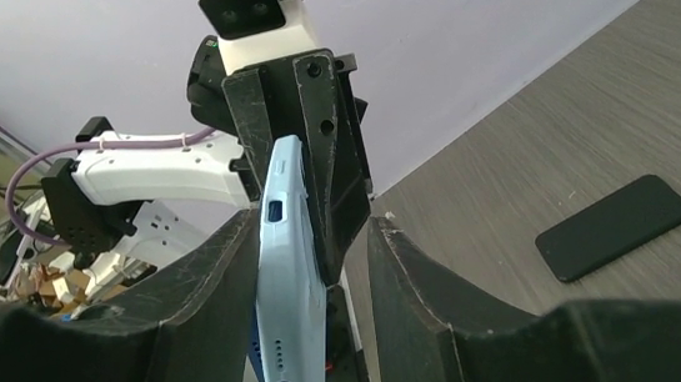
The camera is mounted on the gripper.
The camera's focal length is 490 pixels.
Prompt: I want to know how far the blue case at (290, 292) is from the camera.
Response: From the lens, the blue case at (290, 292) is about 15 cm away.

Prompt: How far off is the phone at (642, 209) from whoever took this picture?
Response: The z-distance from the camera to the phone at (642, 209) is 51 cm.

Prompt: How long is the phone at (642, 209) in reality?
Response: The maximum extent of the phone at (642, 209) is roughly 15 cm.

